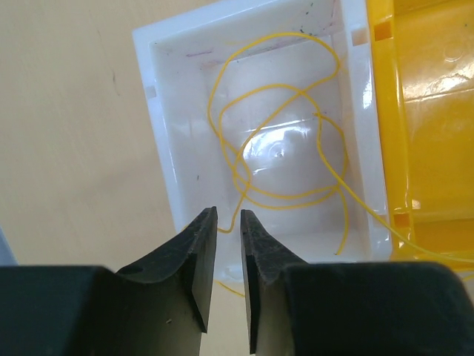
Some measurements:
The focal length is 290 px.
**Locate the yellow bin located at column 422, row 37 first; is the white bin located at column 183, row 50 on its left or right side in the image?**
left

**do the fingertips undershoot the white bin located at column 183, row 50 when the gripper goes 0.2m forward? Answer yes or no.**
no

**Would the gripper's fingertips pass the yellow bin located at column 422, row 37 on a forward move of 0.06m? Answer yes or no.**
no

